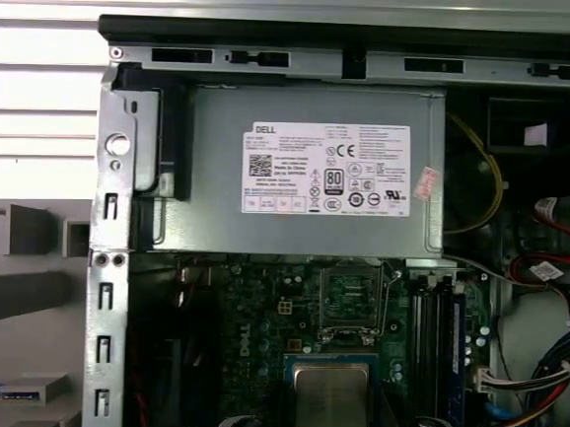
The power-supply box at <320, 167> has a depth from the camera of 18 cm.
The longest side of the power-supply box at <320, 167> is approximately 12 cm.
The power-supply box at <320, 167> is approximately 8 cm in width.
